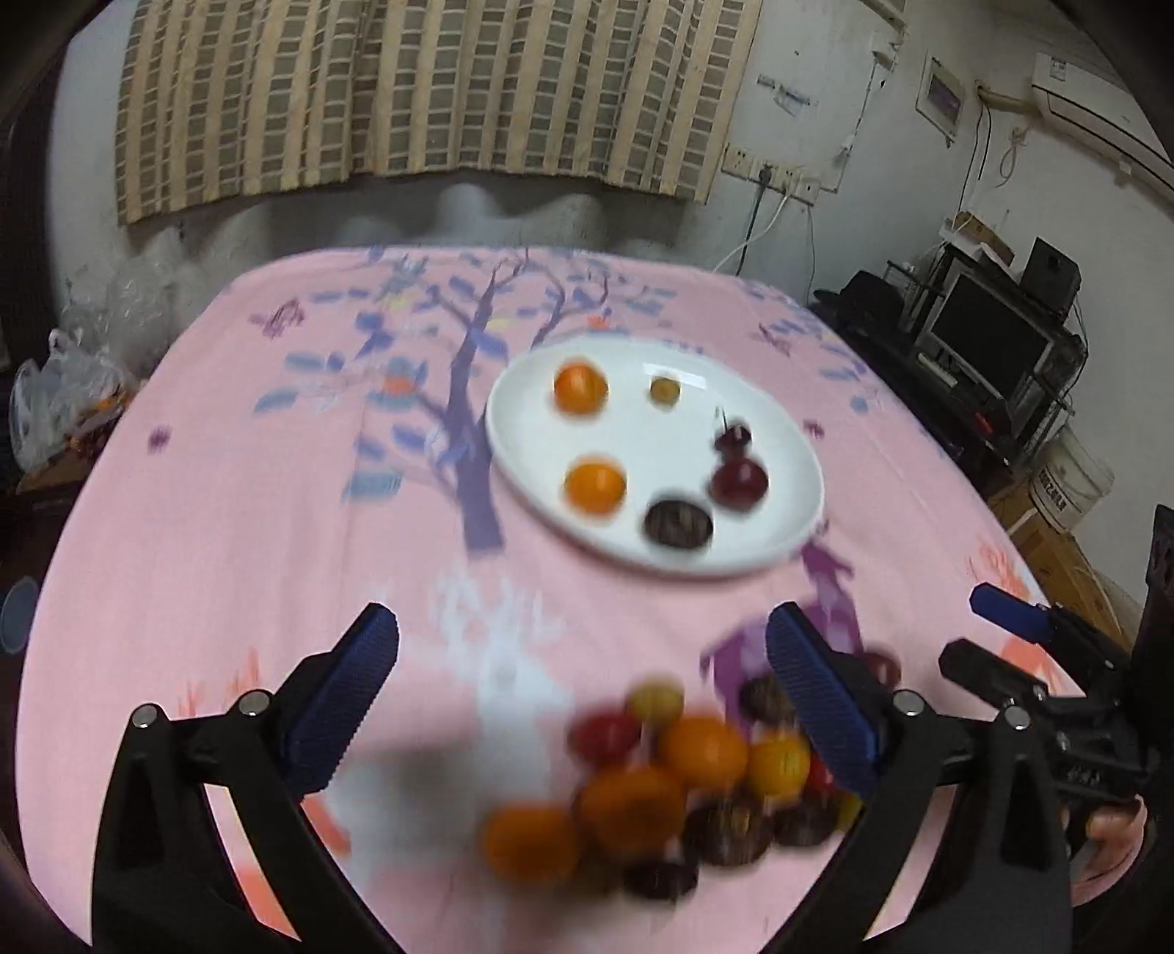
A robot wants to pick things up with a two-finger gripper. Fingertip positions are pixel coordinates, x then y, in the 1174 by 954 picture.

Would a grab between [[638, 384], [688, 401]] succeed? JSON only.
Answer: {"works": true}

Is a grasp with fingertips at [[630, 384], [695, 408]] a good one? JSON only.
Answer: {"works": true}

